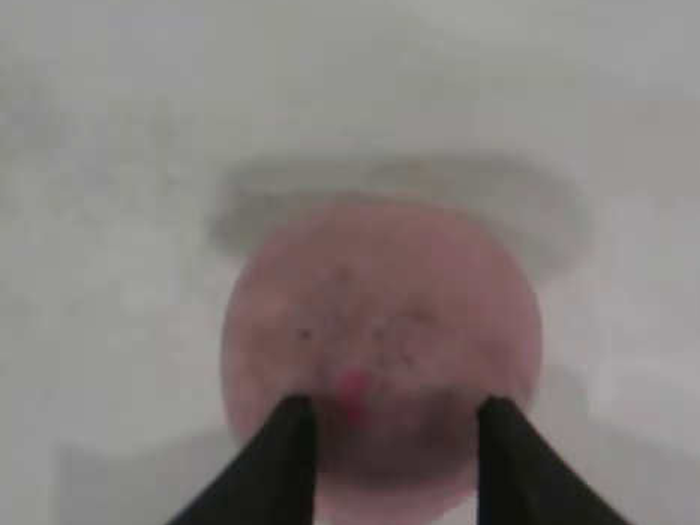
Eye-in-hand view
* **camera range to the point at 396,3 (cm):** 17.2
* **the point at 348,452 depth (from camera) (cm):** 12.9
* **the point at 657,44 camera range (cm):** 16.7
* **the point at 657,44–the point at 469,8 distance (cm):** 4.2
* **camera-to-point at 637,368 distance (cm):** 16.9
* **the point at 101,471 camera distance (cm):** 17.8
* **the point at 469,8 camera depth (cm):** 17.1
